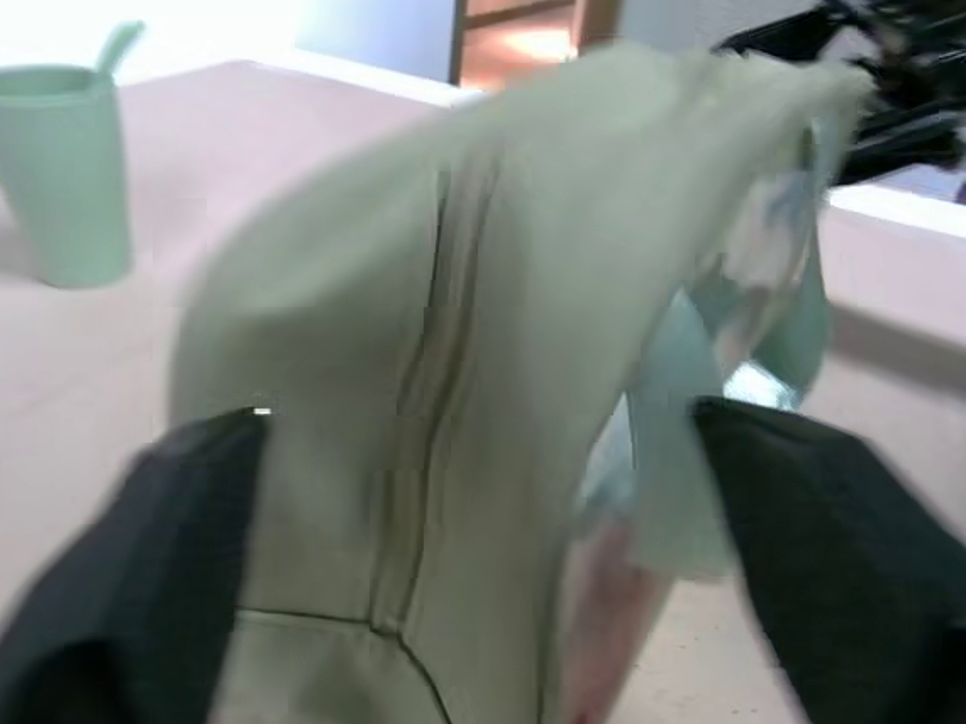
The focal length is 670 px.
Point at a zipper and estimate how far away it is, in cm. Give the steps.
Pixel: (429, 384)
Edges: (379, 632), (475, 165)
Size in the image = sqrt((475 - 379)^2 + (632 - 165)^2) = 477 px
Physical size: about 8.8 cm
Depth = focal length * physical size / size in the image = 670 * 8.8 / 477 = 12.4 cm
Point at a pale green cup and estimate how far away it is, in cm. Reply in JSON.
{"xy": [44, 121], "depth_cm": 31.7}
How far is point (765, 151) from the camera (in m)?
0.126
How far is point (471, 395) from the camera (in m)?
0.109
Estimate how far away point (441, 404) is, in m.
0.114
